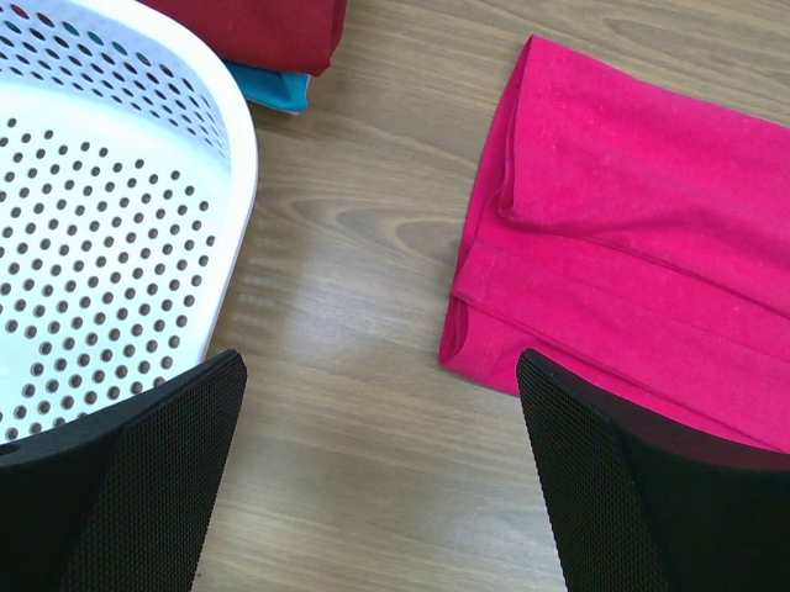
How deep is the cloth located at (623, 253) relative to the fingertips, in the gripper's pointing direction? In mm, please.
127 millimeters ahead.
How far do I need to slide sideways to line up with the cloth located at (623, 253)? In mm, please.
145 millimeters right, more or less.
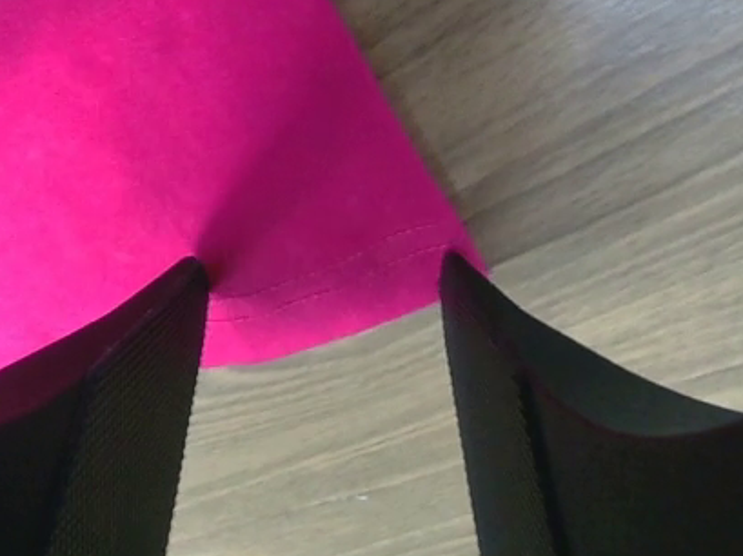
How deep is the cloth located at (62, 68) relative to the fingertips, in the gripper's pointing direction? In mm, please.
17 millimeters ahead.
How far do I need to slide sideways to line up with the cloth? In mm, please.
46 millimeters left, more or less.
